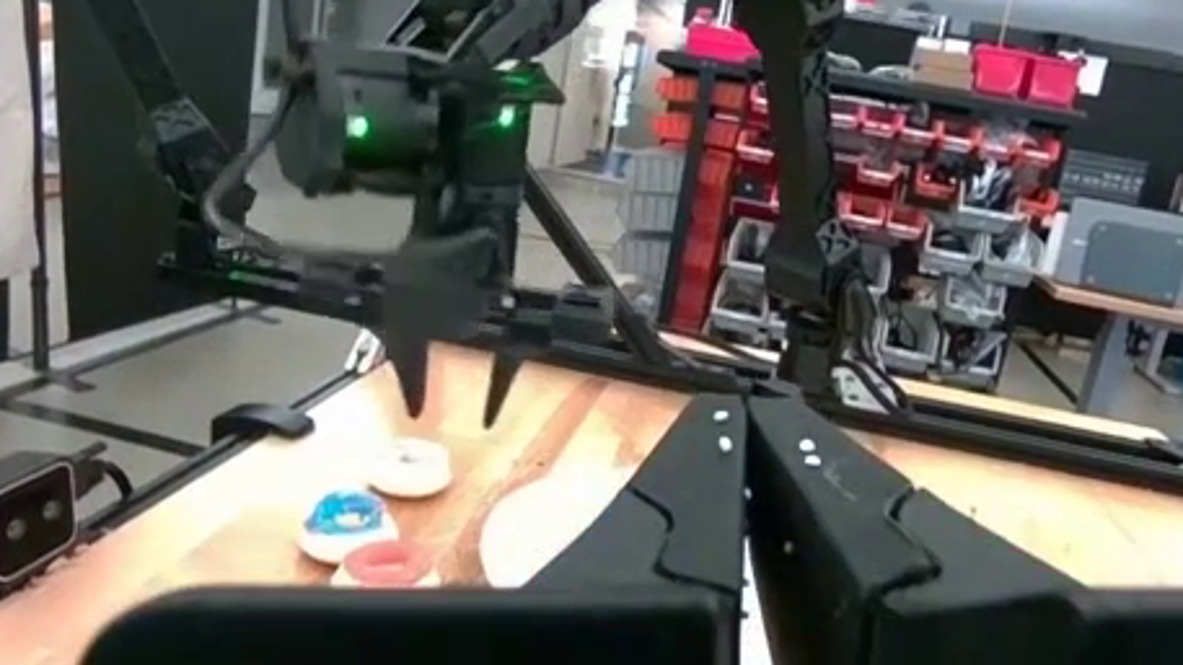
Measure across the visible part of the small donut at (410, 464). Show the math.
Physical size ≈ 4.8 cm
Edge pixels: (371, 468), (451, 468)
Apparent size = 451 - 371 = 80 px
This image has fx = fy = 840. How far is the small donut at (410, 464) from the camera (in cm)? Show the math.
Depth = focal length × physical size / apparent size = 840 × 4.8 / 80 = 50.4 cm
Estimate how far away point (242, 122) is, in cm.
297.6
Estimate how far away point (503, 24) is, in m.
0.425
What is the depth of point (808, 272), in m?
0.704
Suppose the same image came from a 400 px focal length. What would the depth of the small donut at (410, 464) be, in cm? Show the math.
Depth = focal length × physical size / apparent size = 400 × 4.8 / 80 = 24.0 cm
